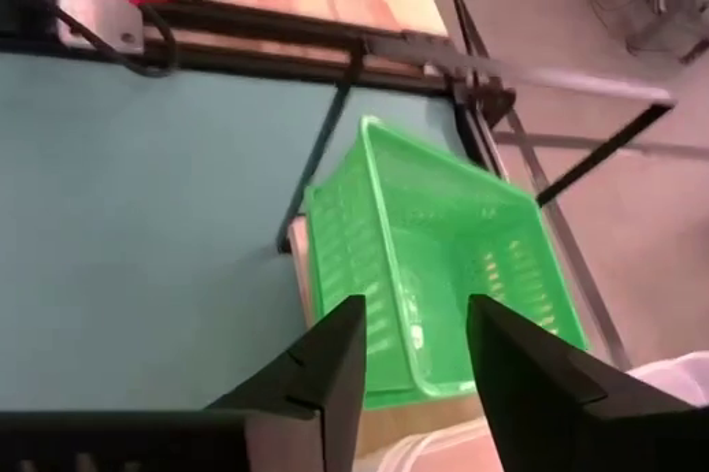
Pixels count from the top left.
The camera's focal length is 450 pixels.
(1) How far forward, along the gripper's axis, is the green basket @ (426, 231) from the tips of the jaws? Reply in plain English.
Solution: Projected onto the approach axis, the distance from the fingertips to the green basket comes to 18.7 cm.
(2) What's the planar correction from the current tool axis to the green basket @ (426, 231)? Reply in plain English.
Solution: Aligning the claw with the green basket @ (426, 231) in the gripper's own frame takes 1.6 cm to the right and 4.1 cm down.
